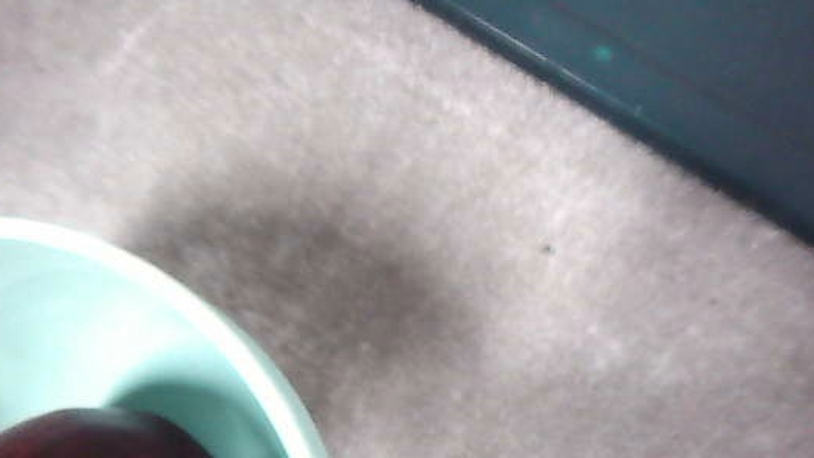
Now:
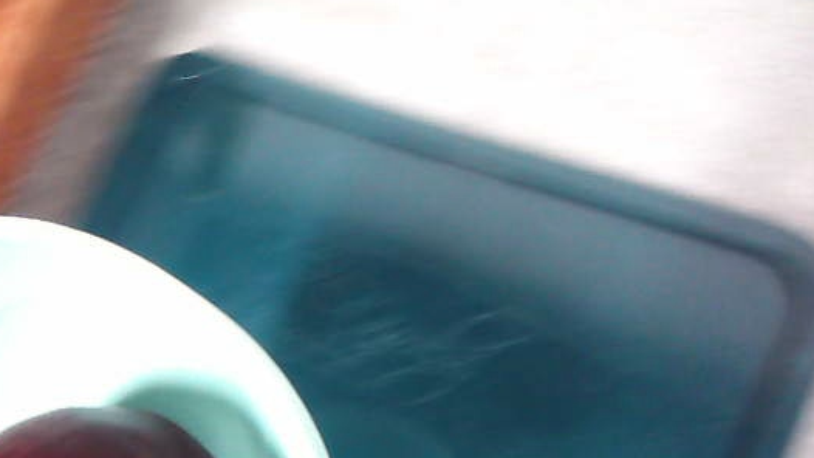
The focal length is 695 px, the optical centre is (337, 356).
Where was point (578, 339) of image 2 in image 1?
out of view
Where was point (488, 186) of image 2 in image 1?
out of view
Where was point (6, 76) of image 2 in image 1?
out of view
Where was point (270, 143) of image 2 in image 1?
out of view
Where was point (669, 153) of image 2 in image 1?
out of view
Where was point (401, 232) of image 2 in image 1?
out of view
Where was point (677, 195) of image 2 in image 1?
out of view
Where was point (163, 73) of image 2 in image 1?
out of view
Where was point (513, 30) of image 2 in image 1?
out of view
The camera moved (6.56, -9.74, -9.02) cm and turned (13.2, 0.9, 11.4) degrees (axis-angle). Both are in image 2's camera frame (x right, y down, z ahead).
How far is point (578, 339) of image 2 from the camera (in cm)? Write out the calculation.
In image 1: out of view, so can't triangulate
Estimated depth: about 23.1 cm
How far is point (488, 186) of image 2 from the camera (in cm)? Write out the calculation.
In image 1: out of view, so can't triangulate
Estimated depth: about 24.6 cm
